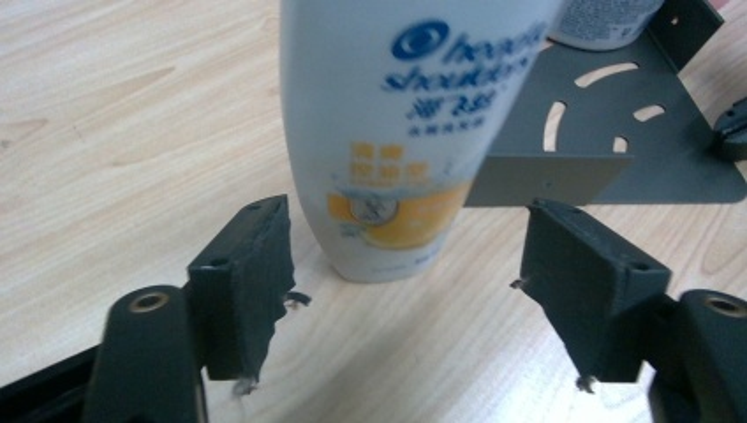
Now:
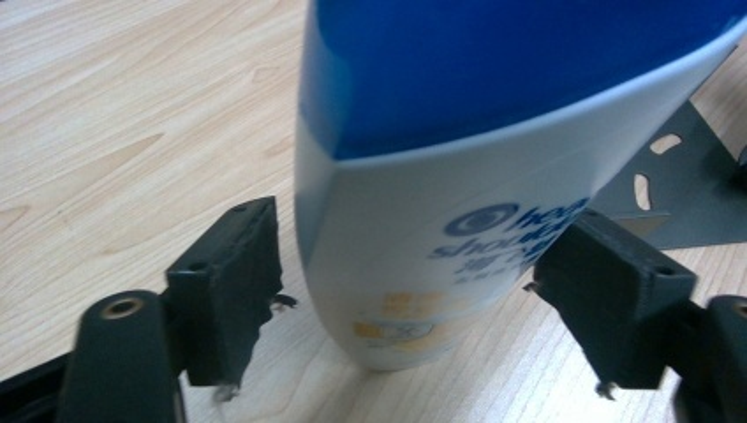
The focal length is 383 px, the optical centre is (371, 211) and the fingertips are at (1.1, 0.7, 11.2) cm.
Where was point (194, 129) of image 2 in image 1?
[204, 66]
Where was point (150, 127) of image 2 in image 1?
[163, 61]
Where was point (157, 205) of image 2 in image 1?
[164, 128]
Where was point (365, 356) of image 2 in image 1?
[340, 253]
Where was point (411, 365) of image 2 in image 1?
[384, 278]
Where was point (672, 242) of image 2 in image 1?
[642, 198]
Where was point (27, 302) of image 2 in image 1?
[41, 199]
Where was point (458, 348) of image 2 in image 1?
[431, 267]
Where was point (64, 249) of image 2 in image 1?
[77, 158]
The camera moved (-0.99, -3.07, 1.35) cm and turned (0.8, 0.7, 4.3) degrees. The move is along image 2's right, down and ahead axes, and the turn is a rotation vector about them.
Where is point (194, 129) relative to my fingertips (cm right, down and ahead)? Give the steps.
Same point in image 1: (204, 66)
Lens distortion: small
Corrected for the turn = (204, 66) rotated by (-0.8, -0.7, -4.3) degrees = (189, 84)
Parallax in y = 84 - 129 = -45 px
Pixels from centre = 84 - 211 = -127 px
Depth = (focal length · move down - pixels from centre · move ahead) / parallax = (383 · (-3.07) - (-127) · 1.35) / (-45) = (-1175.81 - (-171.45)) / (-45) = -1004.36 / (-45) = 22.3 cm
Right of the camera = (x - centre x) · depth / focal length = (194 - 371) · 22.3 / 383 = -10.3 cm
Down from the camera = (y - centre y) · depth / focal length = (129 - 211) · 22.3 / 383 = -4.8 cm
Offset = (right, down, depth) - fingertips = (-10.3, -4.8, 22.3) - (1.1, 0.7, 11.2) = (-11.4, -5.5, 11.1) cm
If I closed now, would that point be between the fingertips? no
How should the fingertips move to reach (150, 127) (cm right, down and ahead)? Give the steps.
Same point in image 1: (163, 61)
Lens distortion: small
Corrected for the turn = (163, 61) rotated by (-0.8, -0.7, -4.3) degrees = (147, 82)
Parallax in y = 82 - 127 = -45 px
Pixels from centre = 82 - 211 = -129 px
Depth = (focal length · move down - pixels from centre · move ahead) / parallax = (383 · (-3.07) - (-129) · 1.35) / (-45) = (-1175.81 - (-174.15)) / (-45) = -1001.66 / (-45) = 22.3 cm
Right of the camera ≈ -13.0 cm
Down from the camera ≈ -4.9 cm
Offset = (right, down, depth) - fingertips = (-13.0, -4.9, 22.3) - (1.1, 0.7, 11.2) = (-14.1, -5.6, 11.1) cm
If I closed now, would that point be between the fingertips? no
